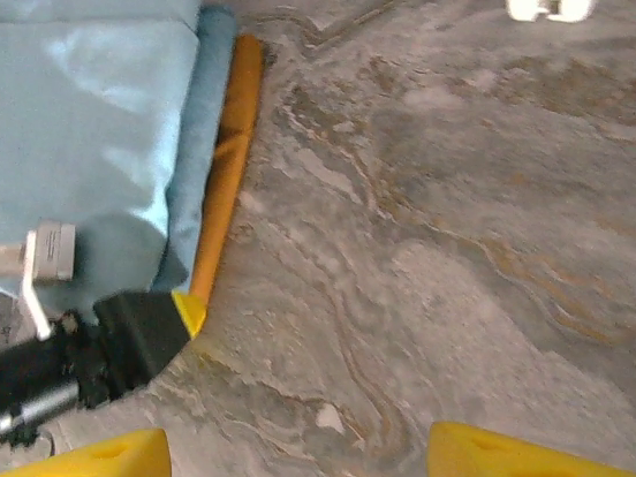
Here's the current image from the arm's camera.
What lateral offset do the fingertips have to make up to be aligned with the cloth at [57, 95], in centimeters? 20.1cm to the left
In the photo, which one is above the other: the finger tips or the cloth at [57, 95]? the cloth at [57, 95]
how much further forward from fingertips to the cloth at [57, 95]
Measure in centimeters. 34.2cm
